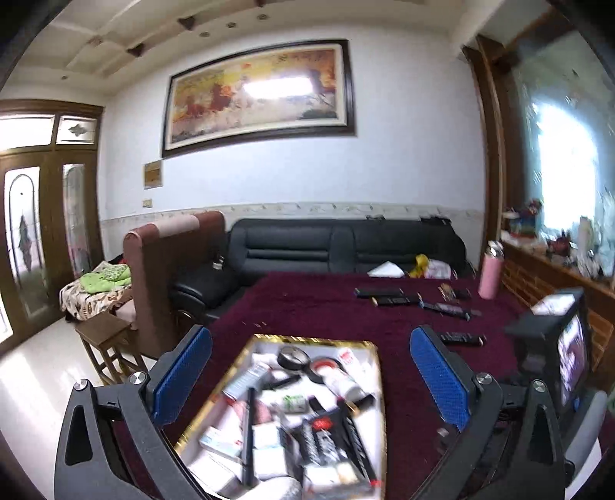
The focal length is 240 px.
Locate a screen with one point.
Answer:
(557, 346)

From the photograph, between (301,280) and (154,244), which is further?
(154,244)

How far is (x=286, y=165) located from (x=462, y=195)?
1439mm

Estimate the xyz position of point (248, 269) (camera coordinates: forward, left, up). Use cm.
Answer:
(159.6, 40.6, -6.3)

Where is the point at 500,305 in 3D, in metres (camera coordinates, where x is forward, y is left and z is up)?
(0.521, -0.573, -0.135)

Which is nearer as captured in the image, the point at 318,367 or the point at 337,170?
the point at 318,367

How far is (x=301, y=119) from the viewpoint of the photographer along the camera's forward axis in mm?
1606

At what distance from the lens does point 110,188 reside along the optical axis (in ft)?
6.640

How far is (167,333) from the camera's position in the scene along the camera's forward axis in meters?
1.226

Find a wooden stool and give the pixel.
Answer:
[103, 338]

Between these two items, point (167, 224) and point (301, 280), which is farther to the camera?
point (167, 224)

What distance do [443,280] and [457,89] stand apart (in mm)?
1775

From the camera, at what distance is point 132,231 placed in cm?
100.3

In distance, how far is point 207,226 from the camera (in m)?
1.604

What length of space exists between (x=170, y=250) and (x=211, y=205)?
766 mm

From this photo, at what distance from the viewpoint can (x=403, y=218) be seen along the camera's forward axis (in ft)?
5.581

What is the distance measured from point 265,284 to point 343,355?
428 mm

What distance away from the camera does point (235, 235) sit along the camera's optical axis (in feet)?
5.557

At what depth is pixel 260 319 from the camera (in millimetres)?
533
